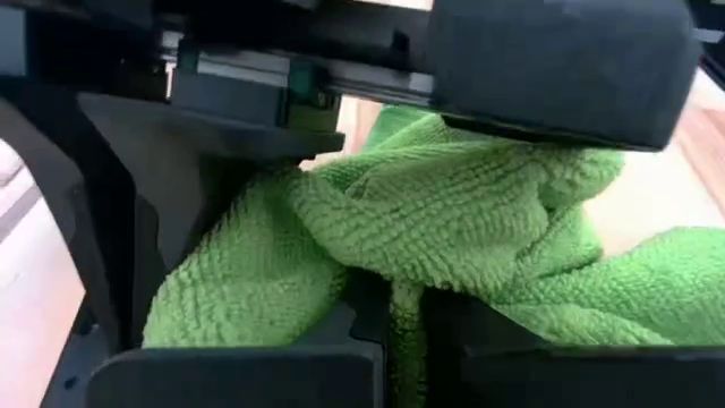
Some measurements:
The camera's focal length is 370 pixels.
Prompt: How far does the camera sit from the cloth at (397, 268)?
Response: About 8 cm from the camera.

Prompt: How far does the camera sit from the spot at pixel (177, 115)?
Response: About 7 cm from the camera.

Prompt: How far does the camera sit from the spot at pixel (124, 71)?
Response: About 9 cm from the camera.

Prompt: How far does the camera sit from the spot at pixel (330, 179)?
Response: About 9 cm from the camera.

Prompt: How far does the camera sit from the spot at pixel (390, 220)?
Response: About 8 cm from the camera.

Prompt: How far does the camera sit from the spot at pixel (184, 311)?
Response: About 8 cm from the camera.

